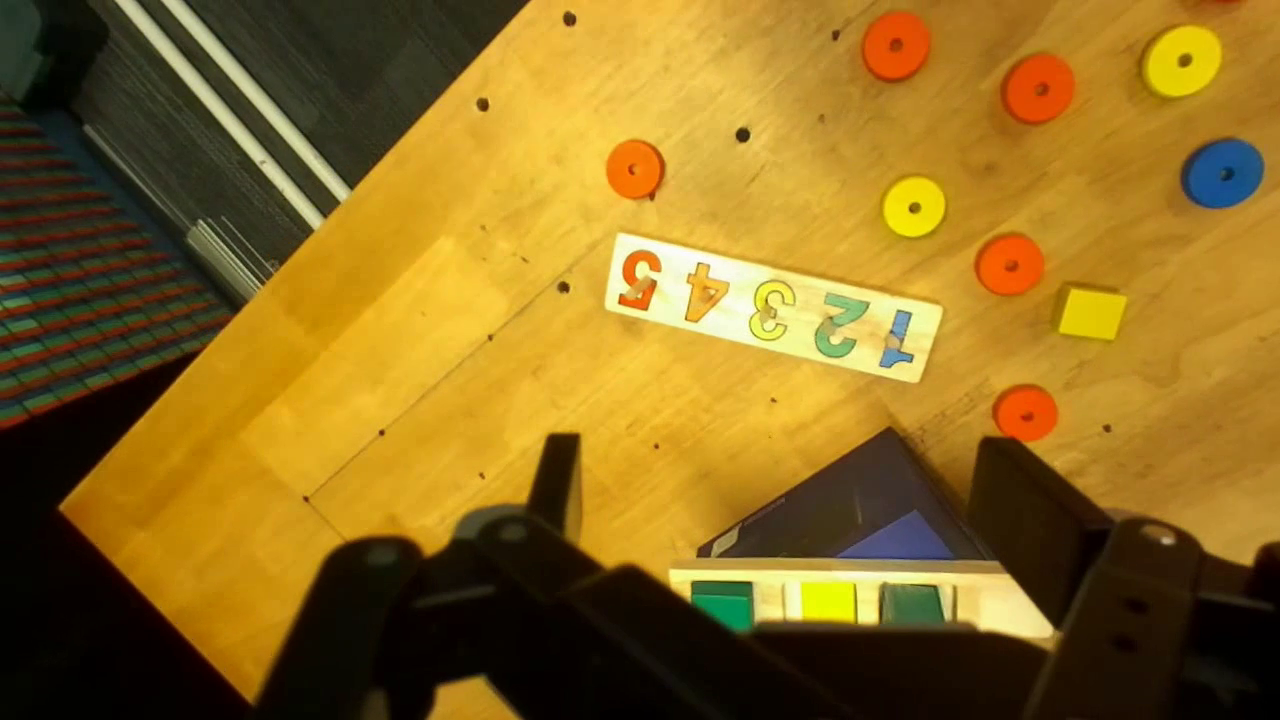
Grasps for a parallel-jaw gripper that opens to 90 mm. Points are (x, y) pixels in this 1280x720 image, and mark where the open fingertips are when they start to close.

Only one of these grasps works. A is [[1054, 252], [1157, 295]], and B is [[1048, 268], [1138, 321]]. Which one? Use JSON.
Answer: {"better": "B", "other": "slips"}

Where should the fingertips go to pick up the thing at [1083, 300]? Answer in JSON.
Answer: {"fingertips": [[1036, 306], [1130, 314]]}

